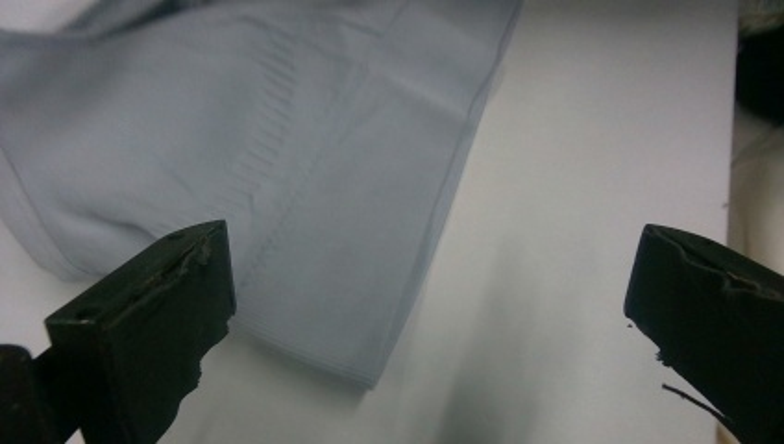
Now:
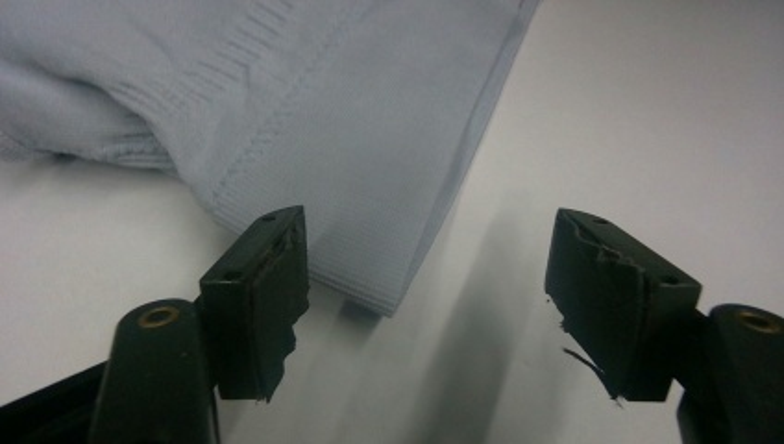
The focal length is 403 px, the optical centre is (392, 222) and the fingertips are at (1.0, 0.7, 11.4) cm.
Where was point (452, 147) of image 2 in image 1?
[417, 240]
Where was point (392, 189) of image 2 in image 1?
[367, 284]
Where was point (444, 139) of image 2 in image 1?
[410, 235]
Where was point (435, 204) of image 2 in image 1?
[404, 291]
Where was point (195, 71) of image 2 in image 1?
[212, 204]
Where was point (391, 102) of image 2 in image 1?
[364, 210]
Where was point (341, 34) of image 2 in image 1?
[322, 159]
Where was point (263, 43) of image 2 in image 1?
[262, 174]
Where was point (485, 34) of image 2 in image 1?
[440, 140]
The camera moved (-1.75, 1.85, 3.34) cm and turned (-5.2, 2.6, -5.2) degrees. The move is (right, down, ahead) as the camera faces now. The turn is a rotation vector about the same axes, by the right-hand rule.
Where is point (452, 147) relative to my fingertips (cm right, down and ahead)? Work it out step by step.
Match in image 1: (417, 240)
Lens distortion: small
With the camera's turn undone = (417, 240) rotated by (5.2, -2.6, 5.2) degrees = (399, 205)
Disparity in y = 205 - 147 = 58 px
Pixels from centre = 205 - 222 = -17 px
Depth = (focal length * move down - pixels from centre * move ahead) / disparity = (403 * 1.85 - (-17) * 3.34) / 58 = (745.55 - (-56.78)) / 58 = 802.33 / 58 = 13.8 cm
Right of the camera = (x - centre x) * depth / focal length = (452 - 392) * 13.8 / 403 = 2.1 cm
Down from the camera = (y - centre y) * depth / focal length = (147 - 222) * 13.8 / 403 = -2.6 cm
Offset = (right, down, depth) - fingertips = (2.1, -2.6, 13.8) - (1.0, 0.7, 11.4) = (1.1, -3.3, 2.4) cm
If I closed now, would that point be between the fingertips? no
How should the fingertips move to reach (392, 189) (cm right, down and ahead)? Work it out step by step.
Match in image 1: (367, 284)
Lens distortion: small
With the camera's turn undone = (367, 284) rotated by (5.2, -2.6, 5.2) degrees = (345, 244)
Disparity in y = 244 - 189 = 55 px
Pixels from centre = 244 - 222 = 22 px
Depth = (focal length * move down - pixels from centre * move ahead) / disparity = (403 * 1.85 - 22 * 3.34) / 55 = (745.55 - 73.48) / 55 = 672.07 / 55 = 12.2 cm
Right of the camera = (x - centre x) * depth / focal length = (392 - 392) * 12.2 / 403 = 0.0 cm
Down from the camera = (y - centre y) * depth / focal length = (189 - 222) * 12.2 / 403 = -1.0 cm
Offset = (right, down, depth) - fingertips = (0.0, -1.0, 12.2) - (1.0, 0.7, 11.4) = (-1.0, -1.7, 0.8) cm
If I closed now, would that point be between the fingertips? maybe
